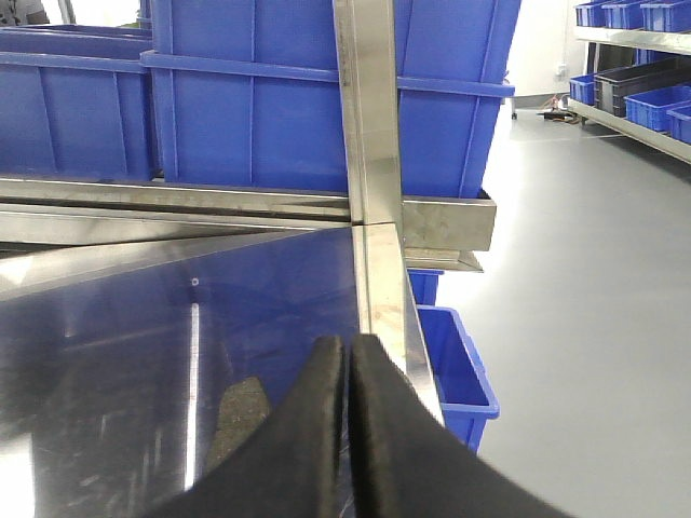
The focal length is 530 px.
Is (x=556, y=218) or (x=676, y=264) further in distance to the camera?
(x=556, y=218)

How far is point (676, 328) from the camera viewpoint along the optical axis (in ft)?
6.347

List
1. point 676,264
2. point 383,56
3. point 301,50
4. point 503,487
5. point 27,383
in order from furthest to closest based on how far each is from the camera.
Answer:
1. point 676,264
2. point 301,50
3. point 383,56
4. point 27,383
5. point 503,487

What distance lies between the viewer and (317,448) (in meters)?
0.075

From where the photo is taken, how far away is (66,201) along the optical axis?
2.265ft

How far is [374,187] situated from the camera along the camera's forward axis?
0.655 m

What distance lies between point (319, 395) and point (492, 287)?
2152 mm

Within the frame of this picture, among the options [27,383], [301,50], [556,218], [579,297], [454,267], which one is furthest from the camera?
[556,218]

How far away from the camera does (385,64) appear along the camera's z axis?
23.46 inches

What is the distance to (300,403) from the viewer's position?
8.9 centimetres

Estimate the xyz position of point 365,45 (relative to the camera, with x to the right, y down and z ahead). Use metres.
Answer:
(0.025, -0.218, 0.590)

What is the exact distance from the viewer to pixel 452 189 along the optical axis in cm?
76.5

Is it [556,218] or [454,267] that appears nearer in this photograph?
[454,267]

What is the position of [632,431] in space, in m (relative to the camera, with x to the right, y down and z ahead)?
(0.793, 0.516, 1.474)

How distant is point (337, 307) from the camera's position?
0.488 meters

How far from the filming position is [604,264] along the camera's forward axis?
7.788ft

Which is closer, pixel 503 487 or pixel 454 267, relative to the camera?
pixel 503 487

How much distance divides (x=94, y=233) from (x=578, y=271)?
2.090m

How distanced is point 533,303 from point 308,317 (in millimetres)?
1782

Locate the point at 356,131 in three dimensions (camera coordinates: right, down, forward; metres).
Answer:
(0.017, -0.132, 0.629)

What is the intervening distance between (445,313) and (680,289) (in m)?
1.378

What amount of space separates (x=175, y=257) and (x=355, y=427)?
55.5 centimetres

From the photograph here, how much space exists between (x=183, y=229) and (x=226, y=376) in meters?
0.319
